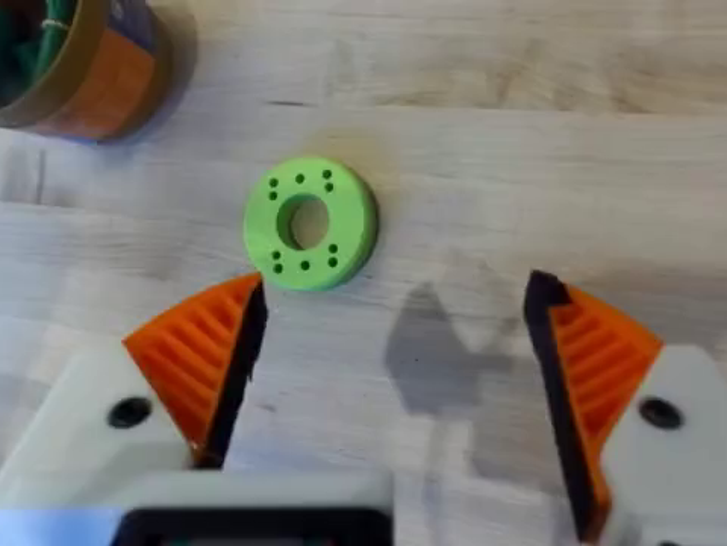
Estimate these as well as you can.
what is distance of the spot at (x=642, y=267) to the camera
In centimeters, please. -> 31.2cm
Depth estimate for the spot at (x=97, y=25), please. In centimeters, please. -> 34.1cm
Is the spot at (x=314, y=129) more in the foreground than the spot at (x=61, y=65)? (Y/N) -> N
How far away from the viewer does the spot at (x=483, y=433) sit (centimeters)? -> 33.3cm
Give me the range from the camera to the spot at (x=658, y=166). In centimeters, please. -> 31.3cm
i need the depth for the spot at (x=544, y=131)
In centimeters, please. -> 33.5cm
